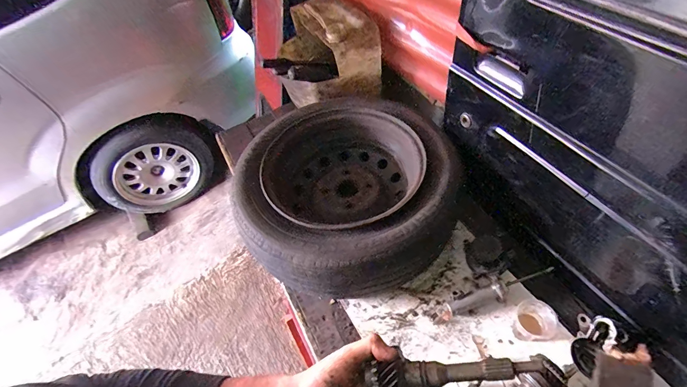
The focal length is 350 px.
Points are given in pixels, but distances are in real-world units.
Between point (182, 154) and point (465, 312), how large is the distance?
5.100 feet

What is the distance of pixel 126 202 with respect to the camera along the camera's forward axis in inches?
71.57

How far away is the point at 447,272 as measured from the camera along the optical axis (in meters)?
0.81

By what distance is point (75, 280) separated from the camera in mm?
1724

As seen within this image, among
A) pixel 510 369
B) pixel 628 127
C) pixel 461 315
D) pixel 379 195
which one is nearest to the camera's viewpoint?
pixel 510 369

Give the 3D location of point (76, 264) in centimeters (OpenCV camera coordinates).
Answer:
(-134.6, 35.8, 176.6)

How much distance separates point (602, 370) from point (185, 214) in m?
1.94

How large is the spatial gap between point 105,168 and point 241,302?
90.2 cm

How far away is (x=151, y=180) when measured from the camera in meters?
1.77

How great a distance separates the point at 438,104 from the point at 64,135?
1.55 meters

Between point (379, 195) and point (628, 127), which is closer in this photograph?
point (628, 127)

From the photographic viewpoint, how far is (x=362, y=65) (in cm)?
99.3

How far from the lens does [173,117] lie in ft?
5.34

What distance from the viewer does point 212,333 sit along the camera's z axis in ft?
4.76

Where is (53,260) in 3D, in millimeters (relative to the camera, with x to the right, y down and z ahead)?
(-1491, 344, 1803)

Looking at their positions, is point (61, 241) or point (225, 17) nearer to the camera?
point (225, 17)

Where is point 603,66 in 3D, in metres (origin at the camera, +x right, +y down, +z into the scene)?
(0.401, -0.196, 0.541)

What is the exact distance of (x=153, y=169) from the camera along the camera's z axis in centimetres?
172.8

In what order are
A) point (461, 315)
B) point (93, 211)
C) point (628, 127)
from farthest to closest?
1. point (93, 211)
2. point (461, 315)
3. point (628, 127)

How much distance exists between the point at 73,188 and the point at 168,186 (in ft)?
1.32

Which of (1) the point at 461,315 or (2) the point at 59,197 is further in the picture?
(2) the point at 59,197

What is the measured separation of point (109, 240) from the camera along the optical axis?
1.87 m

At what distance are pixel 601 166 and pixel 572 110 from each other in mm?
106
